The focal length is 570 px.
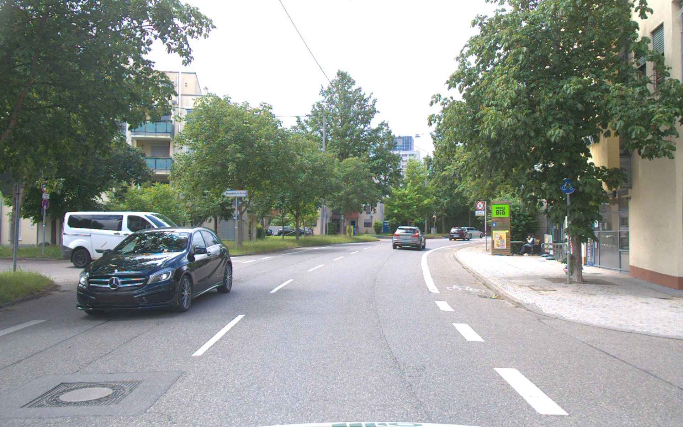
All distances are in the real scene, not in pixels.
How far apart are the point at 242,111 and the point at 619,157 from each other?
2256 centimetres

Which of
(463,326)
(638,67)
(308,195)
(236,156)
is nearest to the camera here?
(463,326)

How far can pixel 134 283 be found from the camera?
9.48m

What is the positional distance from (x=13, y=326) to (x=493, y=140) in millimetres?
13228

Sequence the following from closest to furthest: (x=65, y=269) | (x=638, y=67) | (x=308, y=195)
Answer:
(x=638, y=67) → (x=65, y=269) → (x=308, y=195)

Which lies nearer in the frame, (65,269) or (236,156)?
(65,269)

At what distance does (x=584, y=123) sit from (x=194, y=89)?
4205cm

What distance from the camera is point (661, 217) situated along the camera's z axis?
16.9 m

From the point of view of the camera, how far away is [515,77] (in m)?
16.0

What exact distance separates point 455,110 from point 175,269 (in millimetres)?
10571

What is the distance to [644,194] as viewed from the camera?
18022mm

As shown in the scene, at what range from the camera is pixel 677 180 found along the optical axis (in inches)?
625

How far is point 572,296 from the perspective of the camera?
543 inches

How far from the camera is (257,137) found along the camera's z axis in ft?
104

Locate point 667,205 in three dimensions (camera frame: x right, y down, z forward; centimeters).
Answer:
(918, -11, 1648)

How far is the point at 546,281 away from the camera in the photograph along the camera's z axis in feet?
57.0

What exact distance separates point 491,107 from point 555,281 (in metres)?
5.32

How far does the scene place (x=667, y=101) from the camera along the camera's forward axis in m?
14.7

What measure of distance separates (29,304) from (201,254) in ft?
14.7

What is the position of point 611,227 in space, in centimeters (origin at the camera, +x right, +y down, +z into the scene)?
(1118, 71, 2430)

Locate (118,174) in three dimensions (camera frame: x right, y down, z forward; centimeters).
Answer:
(-1117, -166, 2810)

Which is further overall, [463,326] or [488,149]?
[488,149]
